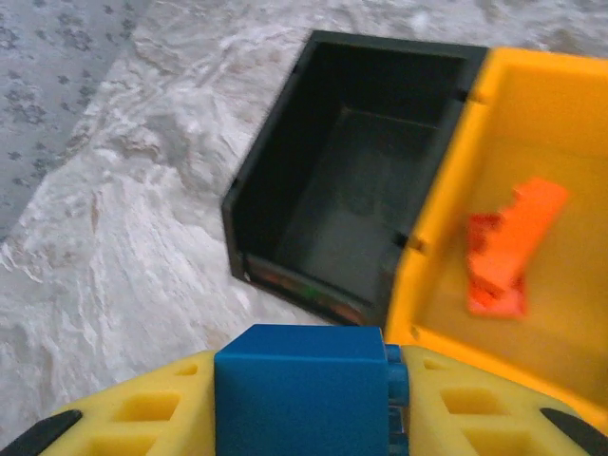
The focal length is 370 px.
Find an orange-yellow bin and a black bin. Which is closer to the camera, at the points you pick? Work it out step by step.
Orange-yellow bin: at (541, 123), depth ≈ 22.6 cm
Black bin: at (361, 190), depth ≈ 29.0 cm
Compare the depths: 22.6 < 29.0
Closer: orange-yellow bin
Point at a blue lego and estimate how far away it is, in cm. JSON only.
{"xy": [299, 389], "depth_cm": 7.5}
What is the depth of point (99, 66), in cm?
51.2
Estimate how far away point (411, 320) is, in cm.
19.9
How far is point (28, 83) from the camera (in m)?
0.448
